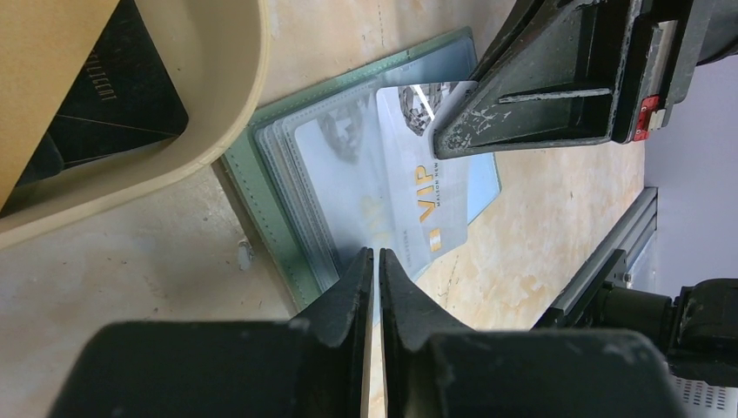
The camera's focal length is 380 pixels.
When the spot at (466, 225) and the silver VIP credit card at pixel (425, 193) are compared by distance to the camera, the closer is the silver VIP credit card at pixel (425, 193).
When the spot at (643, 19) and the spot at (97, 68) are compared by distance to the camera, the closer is the spot at (97, 68).
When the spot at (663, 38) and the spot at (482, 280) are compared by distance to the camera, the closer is the spot at (663, 38).
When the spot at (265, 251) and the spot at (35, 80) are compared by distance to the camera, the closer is the spot at (35, 80).
